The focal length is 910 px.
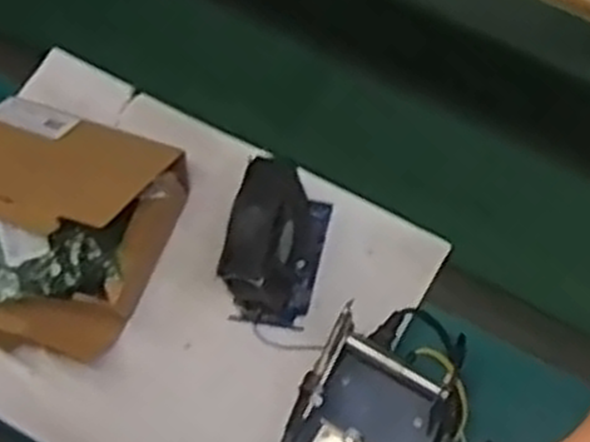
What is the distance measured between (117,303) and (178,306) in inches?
2.80

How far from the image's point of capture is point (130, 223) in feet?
2.94

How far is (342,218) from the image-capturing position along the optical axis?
0.94 m

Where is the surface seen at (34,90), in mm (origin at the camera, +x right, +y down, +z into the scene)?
(-284, -145, 1068)

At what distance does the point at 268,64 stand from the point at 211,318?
384 mm

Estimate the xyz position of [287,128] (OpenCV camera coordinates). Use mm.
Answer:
(-7, -119, 1184)

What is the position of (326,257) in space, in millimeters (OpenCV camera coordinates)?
(33, 37, 923)

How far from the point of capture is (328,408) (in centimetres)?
79.9

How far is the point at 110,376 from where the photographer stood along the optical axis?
3.070ft

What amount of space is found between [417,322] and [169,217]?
0.876 feet

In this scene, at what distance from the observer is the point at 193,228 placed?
0.99 metres

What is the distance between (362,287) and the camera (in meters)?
0.89

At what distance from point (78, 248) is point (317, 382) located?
0.28 m

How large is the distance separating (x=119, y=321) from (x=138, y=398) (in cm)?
7.9

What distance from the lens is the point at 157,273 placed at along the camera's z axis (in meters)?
0.97

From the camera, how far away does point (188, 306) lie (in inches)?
36.87

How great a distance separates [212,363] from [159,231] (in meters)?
0.14

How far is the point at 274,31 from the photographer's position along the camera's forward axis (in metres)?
1.12
